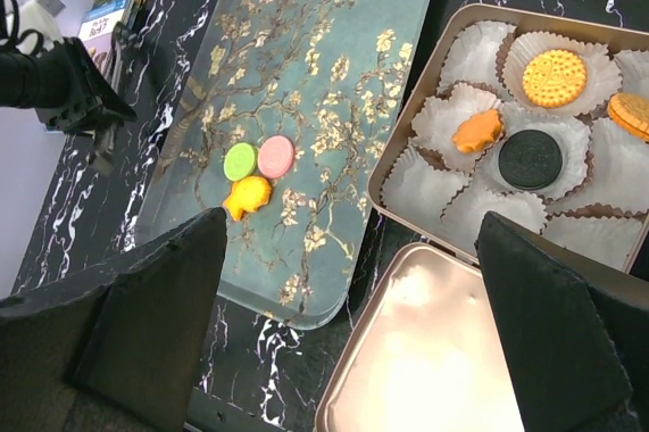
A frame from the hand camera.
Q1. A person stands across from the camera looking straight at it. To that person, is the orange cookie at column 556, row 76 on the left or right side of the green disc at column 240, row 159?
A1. Left.

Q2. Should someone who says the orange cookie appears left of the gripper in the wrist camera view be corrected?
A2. Yes.

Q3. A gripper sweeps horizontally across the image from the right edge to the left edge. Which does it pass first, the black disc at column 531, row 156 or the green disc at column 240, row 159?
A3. The black disc.

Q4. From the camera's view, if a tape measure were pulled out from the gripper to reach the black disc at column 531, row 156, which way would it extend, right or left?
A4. Right.

